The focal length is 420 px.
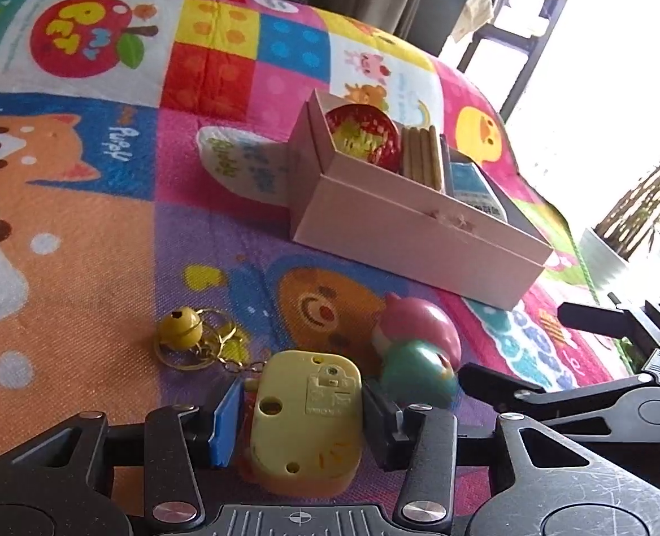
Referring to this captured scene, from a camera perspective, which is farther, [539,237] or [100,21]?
[100,21]

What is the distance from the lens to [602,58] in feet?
6.303

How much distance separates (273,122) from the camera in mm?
455

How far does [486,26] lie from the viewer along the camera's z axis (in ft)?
8.936

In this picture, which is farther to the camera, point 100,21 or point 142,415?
point 100,21

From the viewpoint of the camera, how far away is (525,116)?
2501 mm

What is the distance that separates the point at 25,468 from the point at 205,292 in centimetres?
14.9

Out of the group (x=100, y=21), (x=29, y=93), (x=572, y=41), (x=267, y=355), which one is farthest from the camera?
(x=572, y=41)

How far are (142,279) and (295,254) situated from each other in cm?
10.3

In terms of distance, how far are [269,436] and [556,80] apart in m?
2.898

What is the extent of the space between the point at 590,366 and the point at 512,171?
44.2 cm

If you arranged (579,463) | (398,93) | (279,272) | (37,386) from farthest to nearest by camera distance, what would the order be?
(398,93), (279,272), (37,386), (579,463)

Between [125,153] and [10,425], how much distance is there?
0.752 ft

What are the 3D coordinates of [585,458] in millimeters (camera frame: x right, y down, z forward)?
(54, 38, 69)

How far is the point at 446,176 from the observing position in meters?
0.319

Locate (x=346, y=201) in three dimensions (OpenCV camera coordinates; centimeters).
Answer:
(1.1, -4.2, 26.6)

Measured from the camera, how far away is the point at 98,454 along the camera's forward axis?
0.233 ft

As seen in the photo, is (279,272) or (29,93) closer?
(279,272)

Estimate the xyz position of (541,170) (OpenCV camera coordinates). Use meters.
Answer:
(1.353, -0.630, 2.409)

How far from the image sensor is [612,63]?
1858 millimetres

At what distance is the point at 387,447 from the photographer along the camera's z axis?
9.6 cm

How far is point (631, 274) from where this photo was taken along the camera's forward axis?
1.590m

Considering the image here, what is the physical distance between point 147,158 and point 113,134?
0.160 feet
